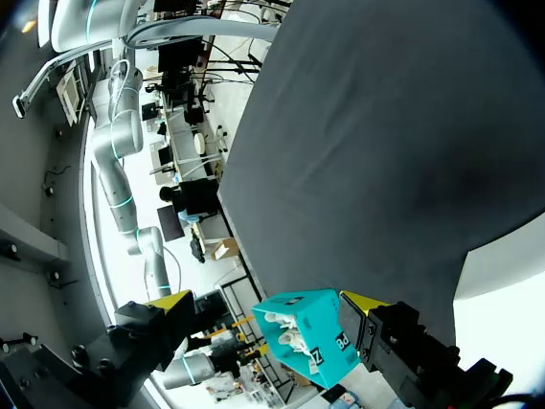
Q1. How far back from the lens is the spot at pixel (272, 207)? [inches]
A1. 28.0 inches

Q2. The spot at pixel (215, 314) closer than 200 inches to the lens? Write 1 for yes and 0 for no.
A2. 1

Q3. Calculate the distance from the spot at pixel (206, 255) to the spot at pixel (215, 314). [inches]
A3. 46.6 inches

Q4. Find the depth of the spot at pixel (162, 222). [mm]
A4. 3014 millimeters

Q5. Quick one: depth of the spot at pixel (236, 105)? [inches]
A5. 92.8 inches

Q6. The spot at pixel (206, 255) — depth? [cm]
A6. 312.1 centimeters

